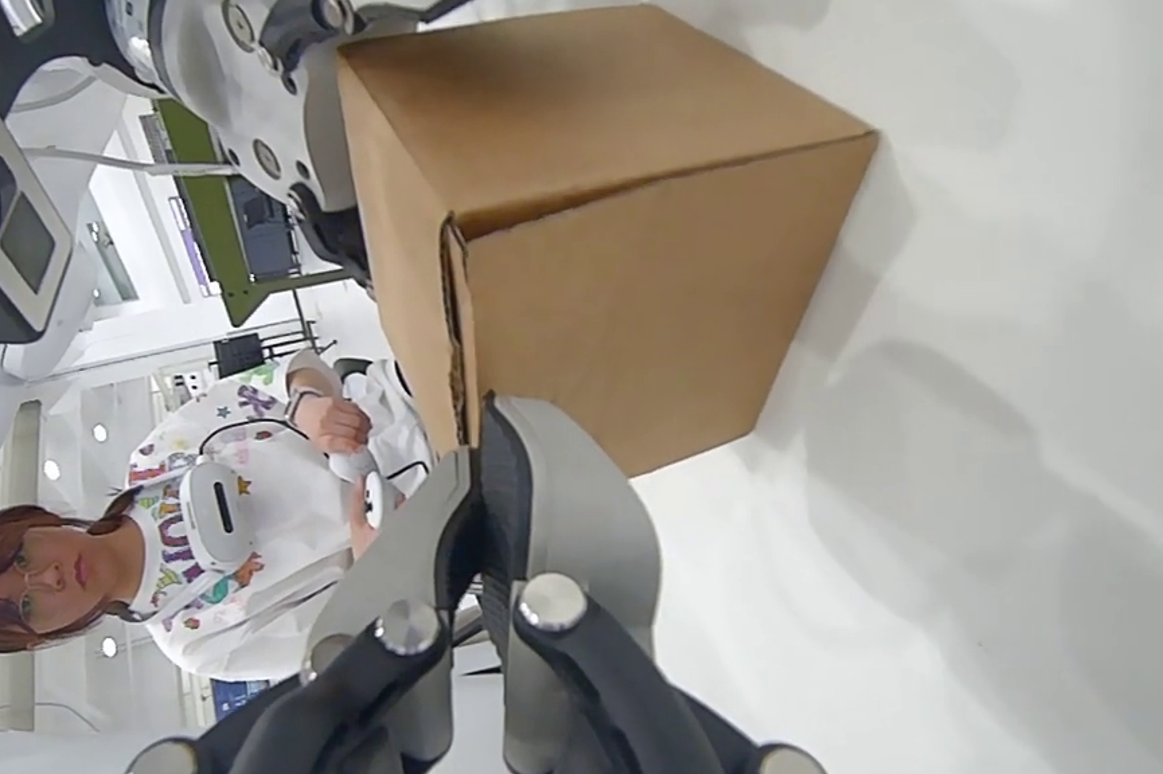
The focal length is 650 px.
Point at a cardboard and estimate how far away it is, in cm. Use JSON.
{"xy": [607, 210], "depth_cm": 9.9}
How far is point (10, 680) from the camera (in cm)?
353.2
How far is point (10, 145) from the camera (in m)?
0.134
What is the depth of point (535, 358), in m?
0.114
